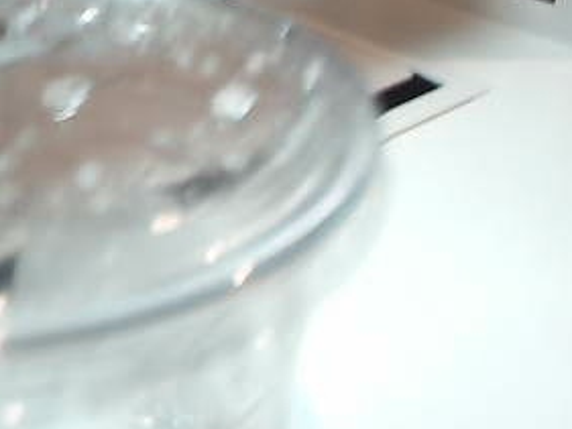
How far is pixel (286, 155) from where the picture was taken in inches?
13.1 inches.
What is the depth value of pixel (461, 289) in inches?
11.0 inches.
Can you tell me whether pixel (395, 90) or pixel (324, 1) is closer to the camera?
Pixel (395, 90).
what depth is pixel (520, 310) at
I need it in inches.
10.7 inches.
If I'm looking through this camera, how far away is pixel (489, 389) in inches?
9.6 inches.
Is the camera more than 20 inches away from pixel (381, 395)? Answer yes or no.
No.
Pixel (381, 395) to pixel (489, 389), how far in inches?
1.1 inches.
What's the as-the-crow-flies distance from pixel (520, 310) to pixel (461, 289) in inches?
0.7 inches.
